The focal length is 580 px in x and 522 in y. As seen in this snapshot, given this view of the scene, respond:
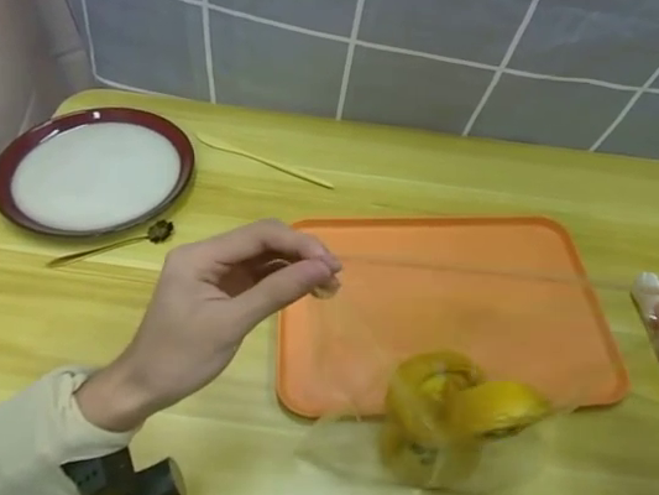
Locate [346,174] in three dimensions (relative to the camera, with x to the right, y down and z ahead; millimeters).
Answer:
(19, -89, 629)

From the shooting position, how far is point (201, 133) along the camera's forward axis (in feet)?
2.209

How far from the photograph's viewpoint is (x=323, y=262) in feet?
0.939

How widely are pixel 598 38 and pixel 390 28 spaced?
0.662ft

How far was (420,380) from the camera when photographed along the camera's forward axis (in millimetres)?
393

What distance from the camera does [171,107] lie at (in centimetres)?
70.2

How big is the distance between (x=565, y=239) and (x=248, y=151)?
1.178 ft

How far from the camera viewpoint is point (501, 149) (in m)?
0.674

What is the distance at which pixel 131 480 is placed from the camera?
1.100 ft

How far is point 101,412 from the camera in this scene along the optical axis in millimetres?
303

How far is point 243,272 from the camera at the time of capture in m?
0.322

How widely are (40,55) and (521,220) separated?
0.664m

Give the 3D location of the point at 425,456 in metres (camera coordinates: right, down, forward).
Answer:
(0.069, 0.165, 0.430)

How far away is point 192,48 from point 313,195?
0.760 feet

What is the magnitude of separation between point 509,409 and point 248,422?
225 millimetres

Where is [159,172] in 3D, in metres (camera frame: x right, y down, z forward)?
(-0.178, -0.089, 0.608)

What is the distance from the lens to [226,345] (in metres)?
0.289
